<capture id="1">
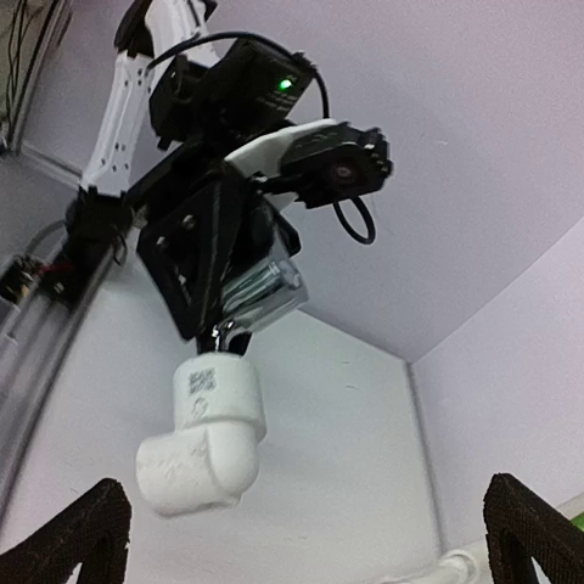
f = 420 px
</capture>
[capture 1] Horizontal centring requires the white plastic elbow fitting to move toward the right.
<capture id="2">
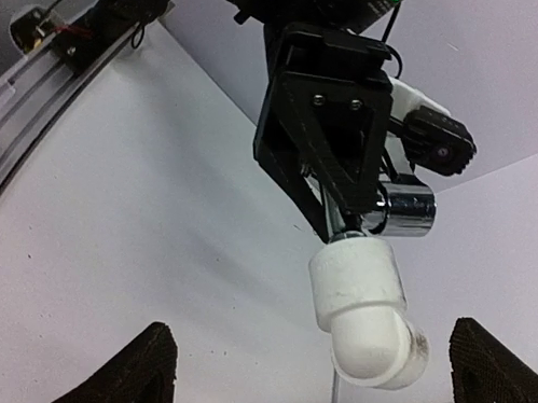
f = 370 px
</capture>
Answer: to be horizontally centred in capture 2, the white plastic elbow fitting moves left.
